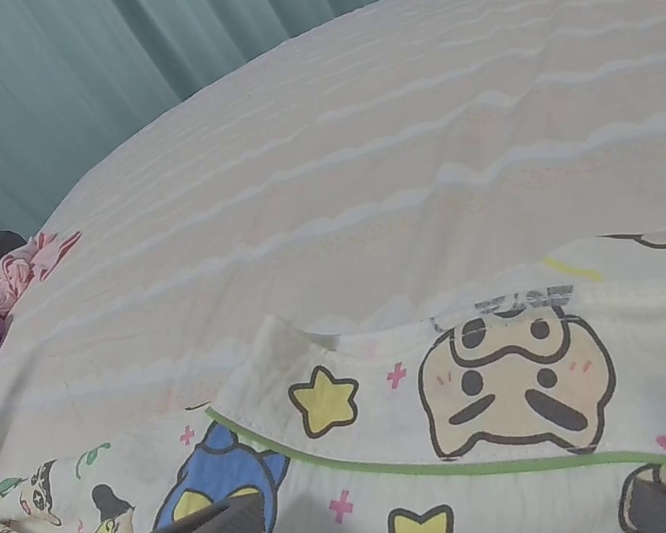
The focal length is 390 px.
Say the depth of the surface at x=541, y=107. Use inches. A rough figure will do. Don't use digits.
seven inches
Am I right that the surface at x=172, y=57 is closer to the camera than the surface at x=397, y=50, or not?
no
Depth to the surface at x=406, y=307, please. Use inches. A rough figure will do. Don't use digits.
six inches
does the surface at x=285, y=115 exceed 9.4 inches in distance from the camera
yes
